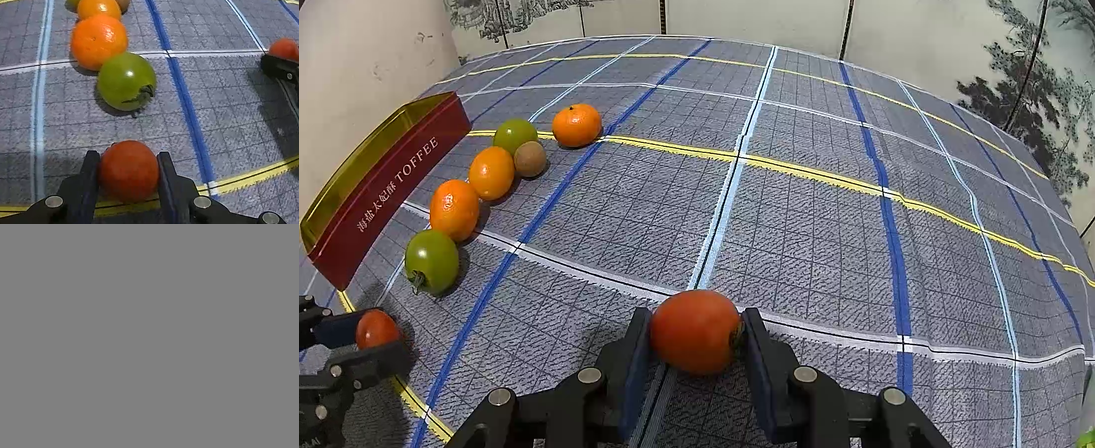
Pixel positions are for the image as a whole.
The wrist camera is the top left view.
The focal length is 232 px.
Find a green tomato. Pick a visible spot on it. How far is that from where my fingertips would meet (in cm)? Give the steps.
Where the fingertips would meet: at (125, 157), depth ≈ 13.1 cm
Green tomato: at (127, 81), depth ≈ 13.2 cm
Ahead = object depth - fingertip depth = 13.2 - 13.1 = 0.1 cm
Right of the fingertips ≈ 0.1 cm
Down from the fingertips ≈ -4.3 cm
Total distance = √(ahead² + right² + down²) = √(0.1² + 0.1² + (-4.3)²) = 4.3 cm
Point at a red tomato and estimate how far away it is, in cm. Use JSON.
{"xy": [128, 170], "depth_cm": 9.8}
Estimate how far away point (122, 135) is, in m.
0.145
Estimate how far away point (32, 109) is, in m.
0.152
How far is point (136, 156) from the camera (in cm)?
10.2
